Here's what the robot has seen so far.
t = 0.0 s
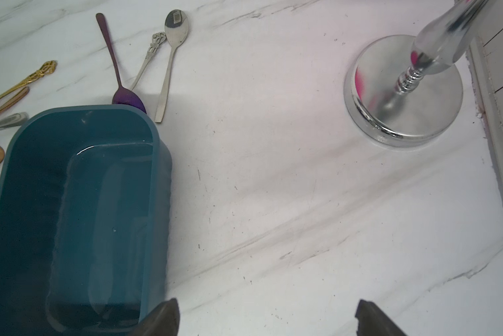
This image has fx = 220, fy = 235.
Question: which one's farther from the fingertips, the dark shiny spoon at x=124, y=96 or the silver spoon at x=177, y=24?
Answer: silver spoon

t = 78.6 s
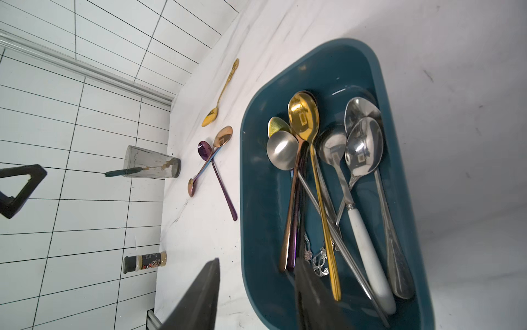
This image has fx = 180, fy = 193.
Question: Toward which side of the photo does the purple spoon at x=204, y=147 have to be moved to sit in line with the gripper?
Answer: right

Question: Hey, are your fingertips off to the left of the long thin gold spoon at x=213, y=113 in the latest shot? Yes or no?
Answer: No

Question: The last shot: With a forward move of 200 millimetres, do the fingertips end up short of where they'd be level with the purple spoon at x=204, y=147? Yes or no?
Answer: Yes

